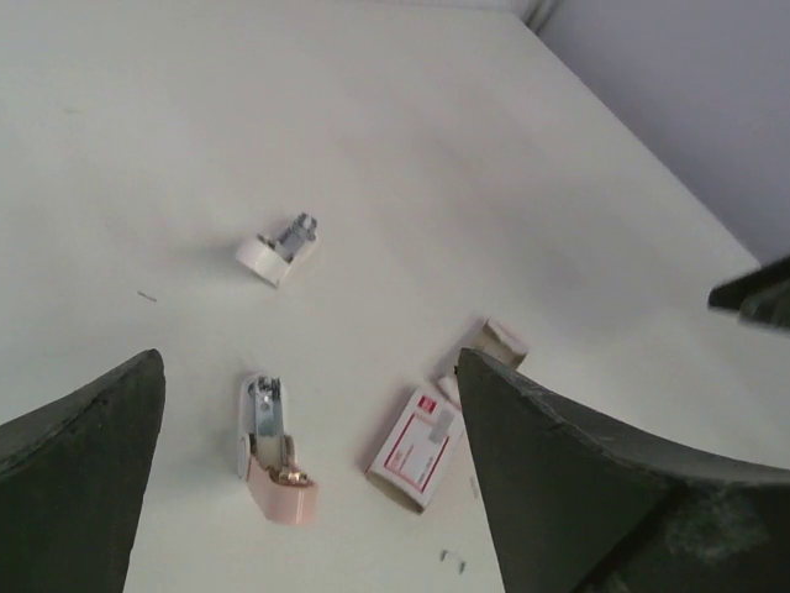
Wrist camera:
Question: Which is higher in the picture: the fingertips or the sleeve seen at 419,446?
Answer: the fingertips

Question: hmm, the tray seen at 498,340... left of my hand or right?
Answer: right

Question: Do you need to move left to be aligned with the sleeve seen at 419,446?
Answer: no

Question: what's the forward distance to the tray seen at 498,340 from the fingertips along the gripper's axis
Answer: 14.3 cm

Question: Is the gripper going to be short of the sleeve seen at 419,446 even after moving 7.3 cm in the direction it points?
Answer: no

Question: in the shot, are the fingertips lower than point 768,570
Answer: no

